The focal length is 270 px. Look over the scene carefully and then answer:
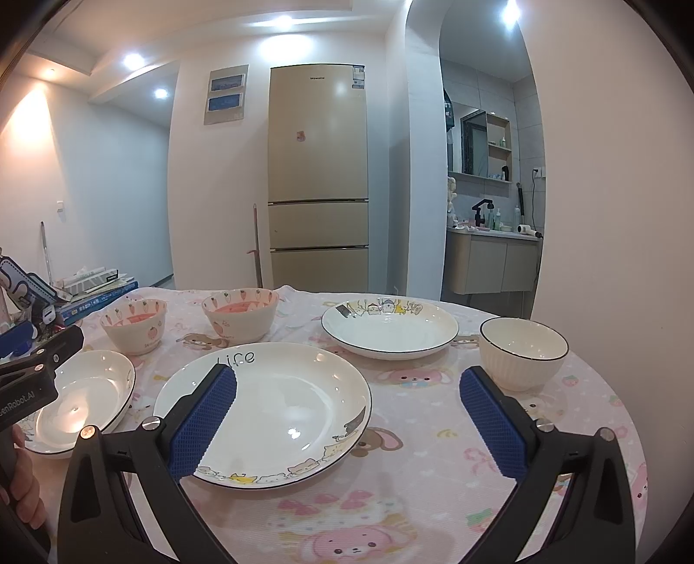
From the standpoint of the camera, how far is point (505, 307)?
7.060 feet

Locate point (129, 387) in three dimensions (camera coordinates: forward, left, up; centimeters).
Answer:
(20.7, 23.8, -10.8)

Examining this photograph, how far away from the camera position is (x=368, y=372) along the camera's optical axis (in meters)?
0.311

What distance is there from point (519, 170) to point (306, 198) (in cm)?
189.9

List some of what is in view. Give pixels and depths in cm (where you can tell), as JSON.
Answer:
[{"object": "pink cartoon tablecloth", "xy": [412, 434], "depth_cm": 20.9}, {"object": "cartoon-rimmed plate", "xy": [391, 330], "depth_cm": 42.4}, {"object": "white ribbed bowl", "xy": [523, 352]}]

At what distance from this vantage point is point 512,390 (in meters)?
0.246

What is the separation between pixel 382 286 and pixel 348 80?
57.45 inches

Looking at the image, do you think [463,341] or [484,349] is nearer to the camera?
[484,349]

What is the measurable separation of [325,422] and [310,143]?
4.359 feet

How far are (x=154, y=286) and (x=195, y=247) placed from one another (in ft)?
6.601

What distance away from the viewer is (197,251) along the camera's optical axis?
1774mm

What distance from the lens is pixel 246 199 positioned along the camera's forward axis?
67.29 inches

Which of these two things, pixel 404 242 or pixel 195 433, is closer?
pixel 195 433

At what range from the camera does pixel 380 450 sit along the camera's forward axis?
0.636 feet

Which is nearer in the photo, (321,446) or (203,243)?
(321,446)

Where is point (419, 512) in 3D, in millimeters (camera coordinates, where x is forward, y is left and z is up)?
(131, -51, -154)

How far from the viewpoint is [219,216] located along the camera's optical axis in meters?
1.721

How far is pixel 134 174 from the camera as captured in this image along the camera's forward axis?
2314 mm
